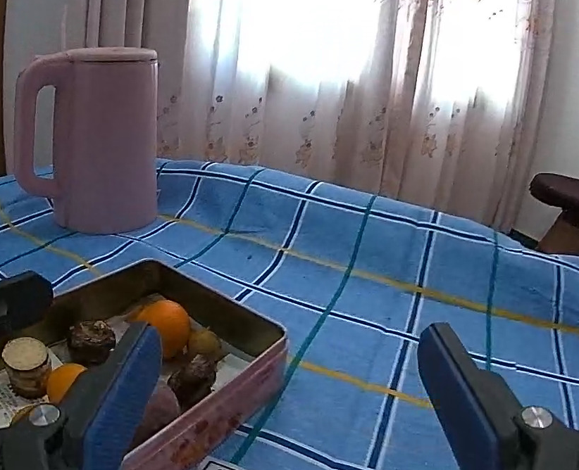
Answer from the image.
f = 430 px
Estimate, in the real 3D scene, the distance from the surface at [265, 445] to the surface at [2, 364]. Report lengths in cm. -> Around 19.7 centimeters.
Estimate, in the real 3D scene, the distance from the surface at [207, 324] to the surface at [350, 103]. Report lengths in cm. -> Around 127.9 centimeters.
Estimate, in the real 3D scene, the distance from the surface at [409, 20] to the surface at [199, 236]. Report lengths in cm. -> Around 127.7 centimeters.
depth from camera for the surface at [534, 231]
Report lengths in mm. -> Around 2232 millimeters.
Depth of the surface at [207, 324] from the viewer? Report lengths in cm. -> Around 34.1 centimeters.
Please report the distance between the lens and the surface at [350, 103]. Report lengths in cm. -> Around 146.8 centimeters.
